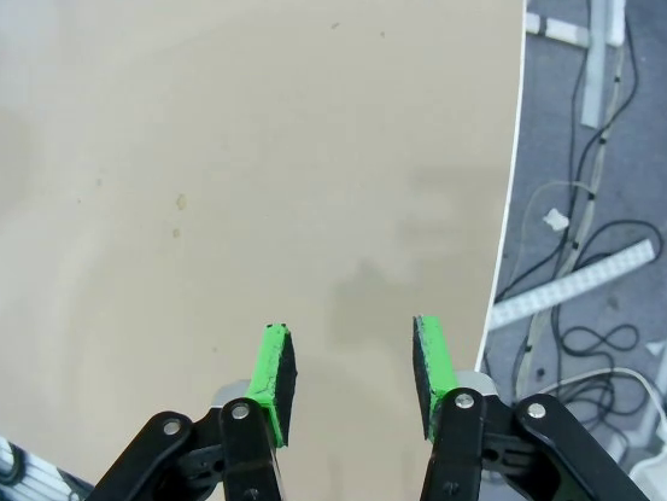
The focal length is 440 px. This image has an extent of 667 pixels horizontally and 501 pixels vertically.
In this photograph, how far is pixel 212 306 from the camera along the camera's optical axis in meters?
0.307

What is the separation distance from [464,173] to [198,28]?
218 mm

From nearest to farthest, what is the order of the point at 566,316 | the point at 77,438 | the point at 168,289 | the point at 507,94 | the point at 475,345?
the point at 507,94, the point at 475,345, the point at 168,289, the point at 77,438, the point at 566,316

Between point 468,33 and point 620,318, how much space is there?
3.836 ft

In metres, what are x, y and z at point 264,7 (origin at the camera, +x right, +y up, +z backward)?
(-0.050, 0.173, -0.277)

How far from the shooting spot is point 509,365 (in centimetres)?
114.7

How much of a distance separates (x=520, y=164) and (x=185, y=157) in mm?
1013

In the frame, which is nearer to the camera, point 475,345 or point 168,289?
point 475,345

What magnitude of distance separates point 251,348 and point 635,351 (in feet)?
4.171

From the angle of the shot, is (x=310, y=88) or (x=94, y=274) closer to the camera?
(x=310, y=88)

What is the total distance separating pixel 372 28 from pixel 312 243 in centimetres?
15.2

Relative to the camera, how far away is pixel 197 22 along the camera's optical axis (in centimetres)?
28.5

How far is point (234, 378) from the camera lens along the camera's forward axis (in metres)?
0.312

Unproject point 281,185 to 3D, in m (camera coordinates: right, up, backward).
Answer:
(-0.035, 0.044, -0.291)

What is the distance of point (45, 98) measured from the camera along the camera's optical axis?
310mm

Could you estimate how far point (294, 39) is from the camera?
278 mm

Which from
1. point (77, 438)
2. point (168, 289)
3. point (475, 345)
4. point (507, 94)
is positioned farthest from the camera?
point (77, 438)

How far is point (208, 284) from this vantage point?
30.6cm

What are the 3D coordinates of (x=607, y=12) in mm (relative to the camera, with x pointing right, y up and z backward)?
(815, 714, -991)

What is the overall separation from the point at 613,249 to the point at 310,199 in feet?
3.698

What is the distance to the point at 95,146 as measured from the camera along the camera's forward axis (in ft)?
1.005

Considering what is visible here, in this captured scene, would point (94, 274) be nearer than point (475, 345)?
No

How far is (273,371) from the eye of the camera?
0.399 feet
